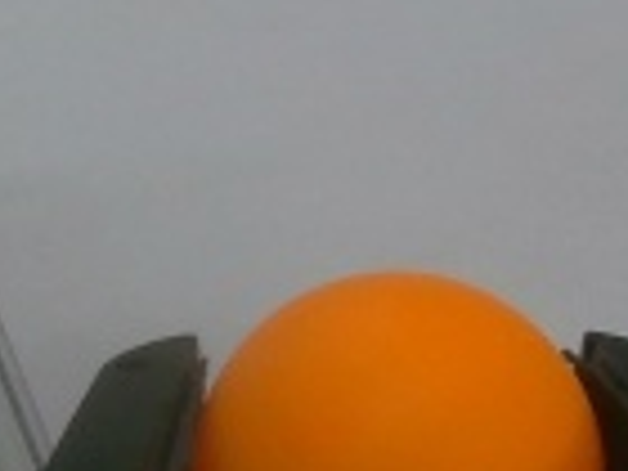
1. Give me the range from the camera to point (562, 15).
37.2 cm
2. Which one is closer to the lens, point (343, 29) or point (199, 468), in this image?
Point (199, 468)
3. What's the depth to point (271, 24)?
32.9 cm
